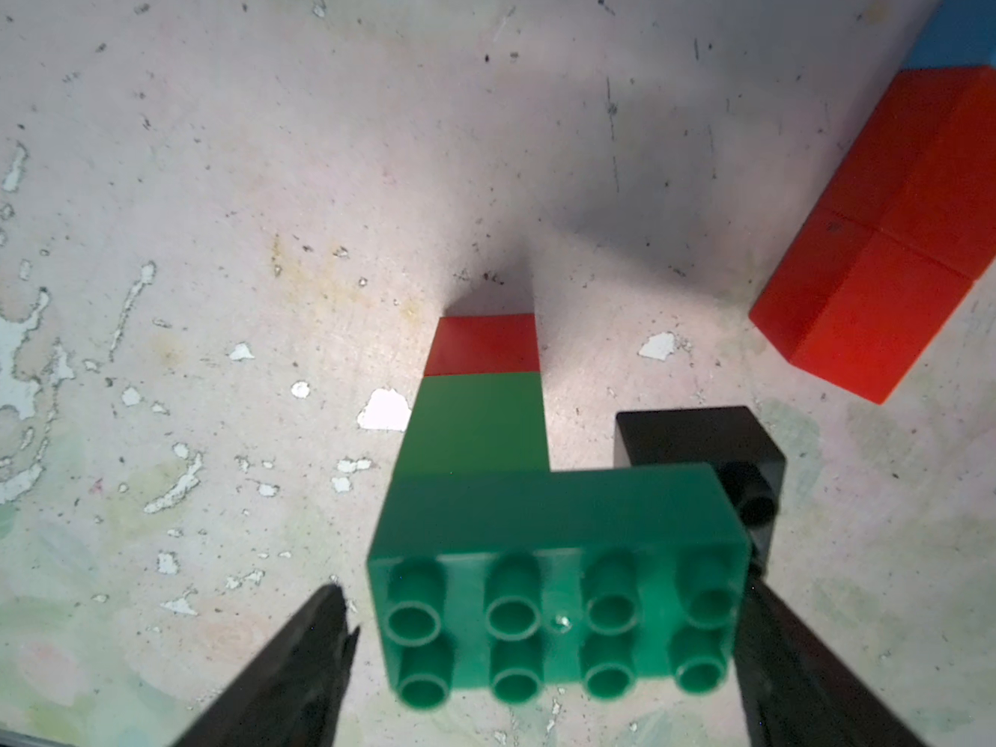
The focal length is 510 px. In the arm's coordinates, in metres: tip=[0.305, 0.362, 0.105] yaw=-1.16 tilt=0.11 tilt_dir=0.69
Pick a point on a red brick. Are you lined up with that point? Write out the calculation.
Red brick: pixel (485, 343)
Where the gripper would land: (531, 601)
Offset right in the picture ≈ -0.016 m
Offset up in the picture ≈ 0.018 m
Picture right, in the arm's axes = (cos(yaw), sin(yaw)) = (cos(-1.16), sin(-1.16)) = (0.399, -0.917)
Picture up, in the arm's axes = (-sin(yaw), cos(yaw)) = (0.917, 0.399)
Move = offset right × picture right + offset up × picture up = -0.016 × (0.399, -0.917) + 0.018 × (0.917, 0.399) = (0.010, 0.022) m
Target = tip + move = (0.305, 0.362) + (0.010, 0.022) = (0.315, 0.384) m
Length of the move = √(0.010² + 0.022²) = 0.024 m
Lined up (within 0.02 m)? 0.024 ≥ 0.02, so no
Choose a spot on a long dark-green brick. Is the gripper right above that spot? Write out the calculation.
Long dark-green brick: pixel (556, 588)
Where the gripper would land: (531, 601)
Offset right in the picture ≈ 0.004 m
Offset up in the picture ≈ 0.020 m
Picture right, in the arm's axes = (cos(yaw), sin(yaw)) = (cos(-1.16), sin(-1.16)) = (0.399, -0.917)
Picture up, in the arm's axes = (-sin(yaw), cos(yaw)) = (0.917, 0.399)
Move = offset right × picture right + offset up × picture up = 0.004 × (0.399, -0.917) + 0.020 × (0.917, 0.399) = (0.020, 0.004) m
Target = tip + move = (0.305, 0.362) + (0.020, 0.004) = (0.325, 0.366) m
Length of the move = √(0.020² + 0.004²) = 0.02040 m
Lined up (within 0.02 m)? 0.02040 ≥ 0.02, so no
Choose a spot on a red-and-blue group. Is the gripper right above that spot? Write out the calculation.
Red-and-blue group: pixel (929, 214)
Where the gripper would land: (531, 601)
Offset right in the picture ≈ 0.099 m
Offset up in the picture ≈ 0.059 m
Picture right, in the arm's axes = (cos(yaw), sin(yaw)) = (cos(-1.16), sin(-1.16)) = (0.399, -0.917)
Picture up, in the arm's axes = (-sin(yaw), cos(yaw)) = (0.917, 0.399)
Move = offset right × picture right + offset up × picture up = 0.099 × (0.399, -0.917) + 0.059 × (0.917, 0.399) = (0.094, -0.067) m
Target = tip + move = (0.305, 0.362) + (0.094, -0.067) = (0.399, 0.295) m
Length of the move = √(0.094² + (-0.067)²) = 0.115 m
Lined up (within 0.02 m)? 0.115 ≥ 0.02, so no
